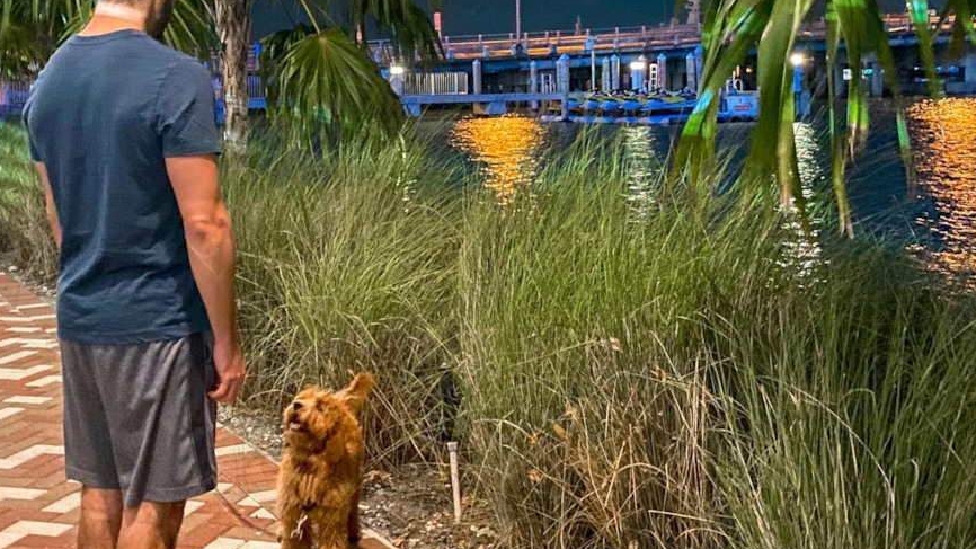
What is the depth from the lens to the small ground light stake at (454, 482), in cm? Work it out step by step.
Edge pixels: (451, 441), (457, 524)
Physical size across the line of sight ≈ 28.8 cm
Size in the image = √((457 - 451)² + (524 - 441)²) = 83 px
Focal length ≈ 1140 px
Distance = focal length × physical size / size in the image = 1140 × 28.8 / 83 = 395.6 cm
